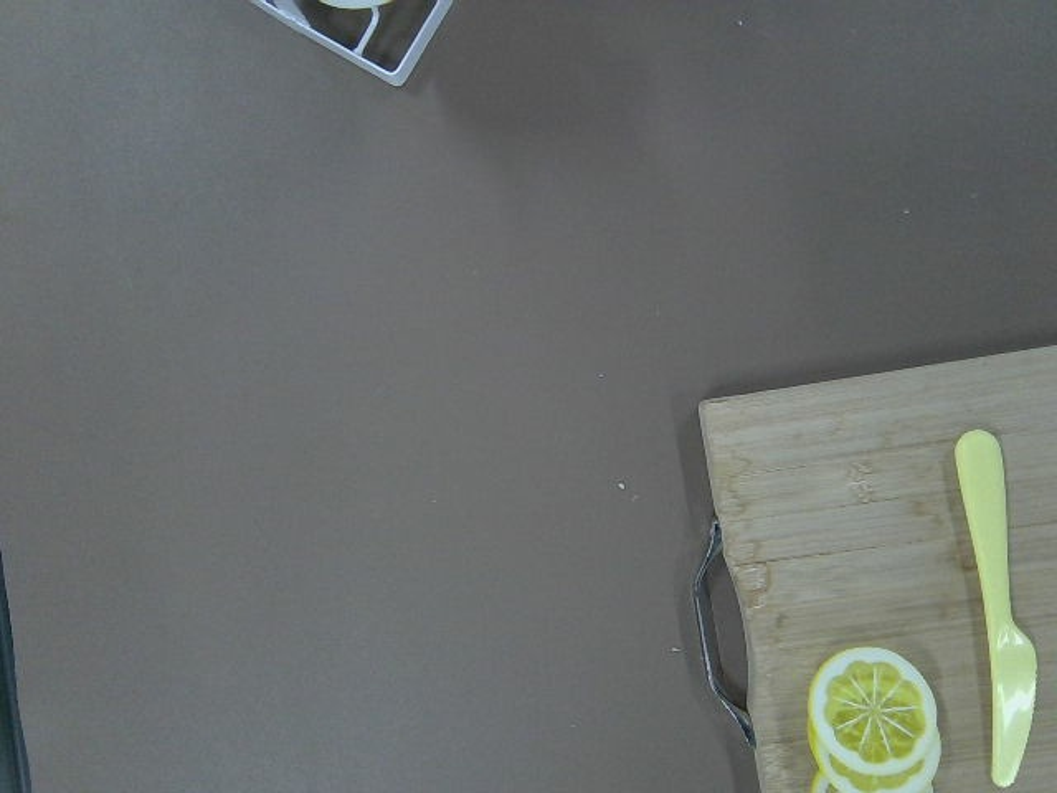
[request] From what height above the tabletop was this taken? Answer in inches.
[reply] Approx. 16.1 in
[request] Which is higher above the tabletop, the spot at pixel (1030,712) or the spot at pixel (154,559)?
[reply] The spot at pixel (1030,712)
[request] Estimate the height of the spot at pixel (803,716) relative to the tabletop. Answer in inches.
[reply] Approx. 0.7 in
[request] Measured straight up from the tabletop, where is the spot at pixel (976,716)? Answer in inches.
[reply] Approx. 0.7 in
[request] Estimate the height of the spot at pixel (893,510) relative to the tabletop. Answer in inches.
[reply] Approx. 0.7 in
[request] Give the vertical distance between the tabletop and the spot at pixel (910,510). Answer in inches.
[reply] Approx. 0.7 in
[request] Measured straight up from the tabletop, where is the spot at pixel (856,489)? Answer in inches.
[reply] Approx. 0.6 in
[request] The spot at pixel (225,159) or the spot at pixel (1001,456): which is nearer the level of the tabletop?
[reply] The spot at pixel (225,159)
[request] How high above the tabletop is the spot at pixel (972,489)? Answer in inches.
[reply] Approx. 0.9 in
